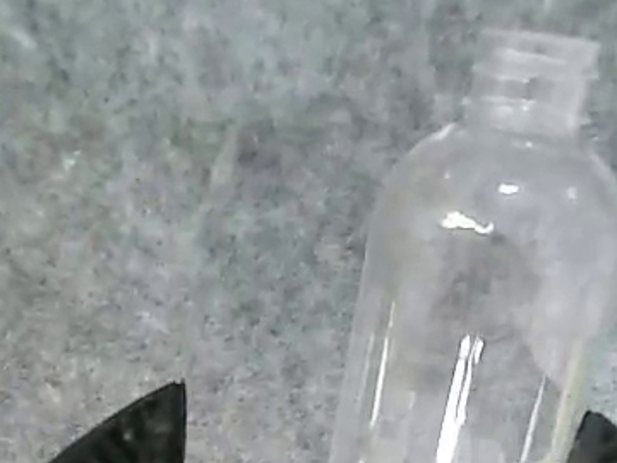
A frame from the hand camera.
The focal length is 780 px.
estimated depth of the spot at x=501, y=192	152 millimeters
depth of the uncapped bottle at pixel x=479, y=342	155 millimeters
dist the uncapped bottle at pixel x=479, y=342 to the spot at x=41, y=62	97 millimeters
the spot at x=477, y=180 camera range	151 millimeters
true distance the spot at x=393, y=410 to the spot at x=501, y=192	48 millimeters
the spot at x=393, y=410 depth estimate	159 millimeters
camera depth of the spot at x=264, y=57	141 millimeters
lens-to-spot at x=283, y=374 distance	158 millimeters
